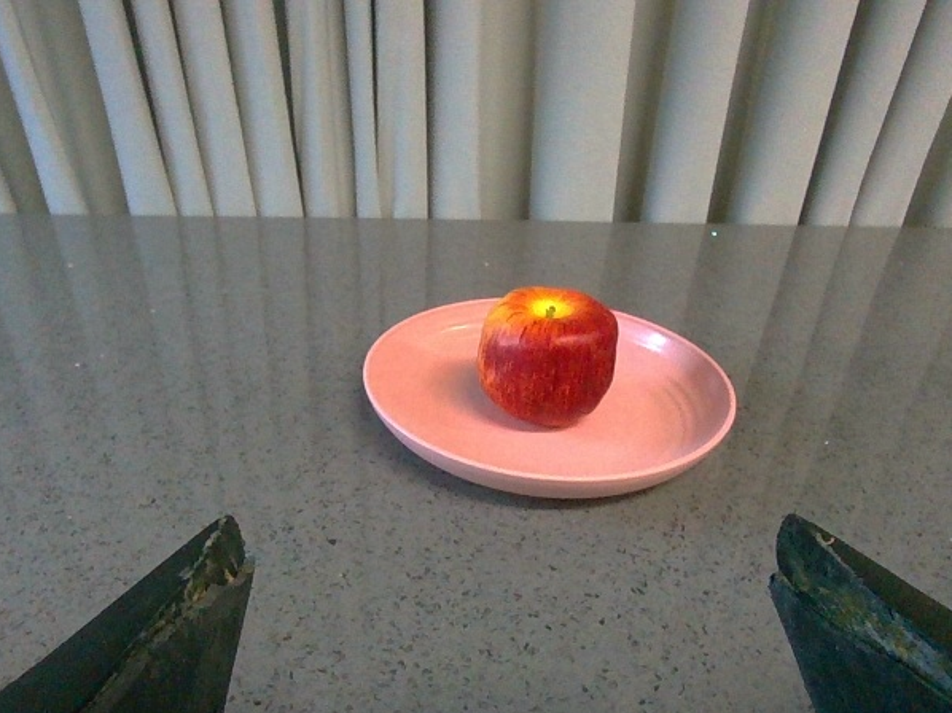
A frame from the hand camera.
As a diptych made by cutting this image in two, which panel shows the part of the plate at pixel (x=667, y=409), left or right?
right
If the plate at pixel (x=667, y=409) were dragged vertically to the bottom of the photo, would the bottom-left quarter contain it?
no
